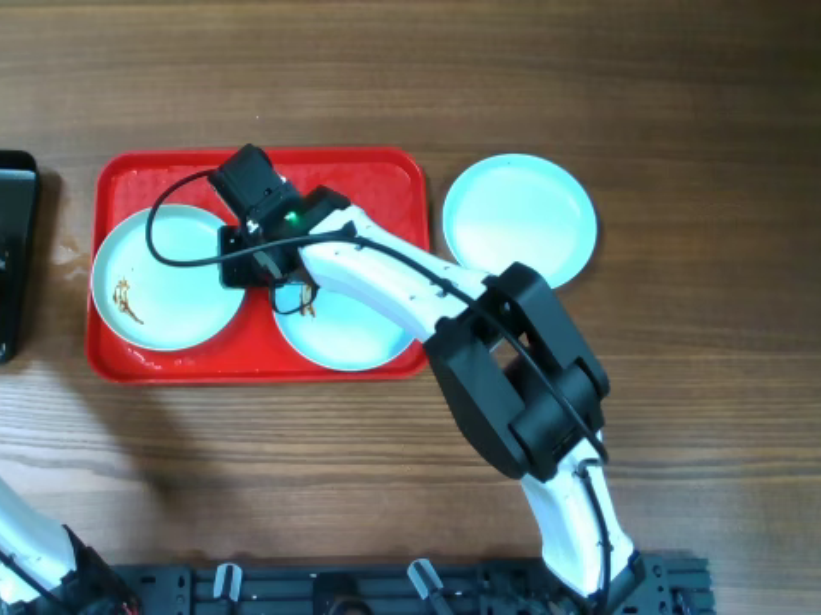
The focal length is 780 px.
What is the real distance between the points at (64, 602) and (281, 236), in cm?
36.9
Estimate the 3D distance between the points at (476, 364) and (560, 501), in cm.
15.3
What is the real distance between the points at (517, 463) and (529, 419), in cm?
3.0
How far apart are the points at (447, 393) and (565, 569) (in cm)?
24.4
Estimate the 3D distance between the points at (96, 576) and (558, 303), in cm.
46.7
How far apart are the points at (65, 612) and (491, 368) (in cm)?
44.2
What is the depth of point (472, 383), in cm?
50.1
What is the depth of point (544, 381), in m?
0.529
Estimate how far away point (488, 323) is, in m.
0.539
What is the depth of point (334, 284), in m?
0.651
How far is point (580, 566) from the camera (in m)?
0.643
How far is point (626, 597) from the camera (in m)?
0.693
